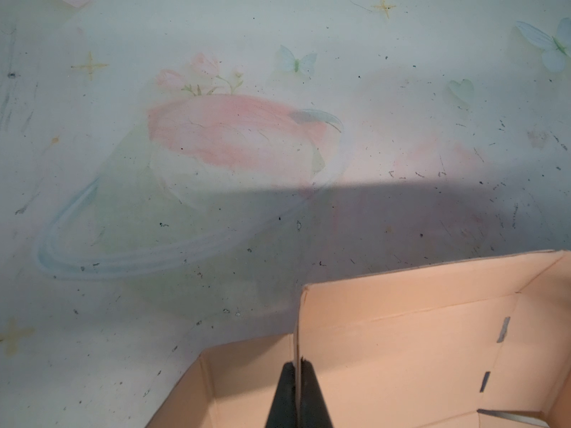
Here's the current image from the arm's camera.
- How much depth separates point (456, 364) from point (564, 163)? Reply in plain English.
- The depth of point (564, 163) exceeds that of point (456, 364) by 11.1 centimeters.
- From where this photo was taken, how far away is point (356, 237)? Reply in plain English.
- From the lens, point (356, 237) is about 21.4 centimeters away.
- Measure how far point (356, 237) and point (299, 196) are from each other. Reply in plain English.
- The segment joining point (356, 237) and point (299, 196) has a length of 6.3 centimeters.
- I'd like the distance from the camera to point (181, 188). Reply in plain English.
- Point (181, 188) sits 21.1 centimeters from the camera.
